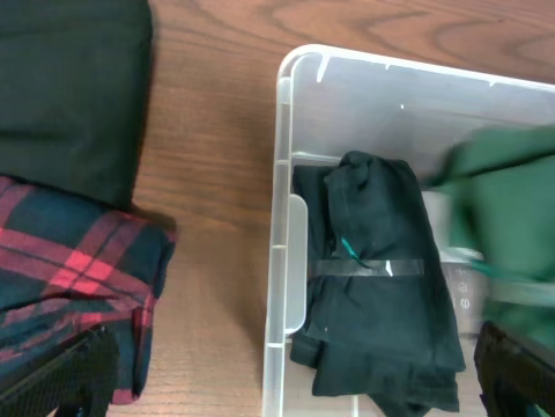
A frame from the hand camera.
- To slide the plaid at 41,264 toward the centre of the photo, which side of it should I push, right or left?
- Left
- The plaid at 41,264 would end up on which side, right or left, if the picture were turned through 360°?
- Left
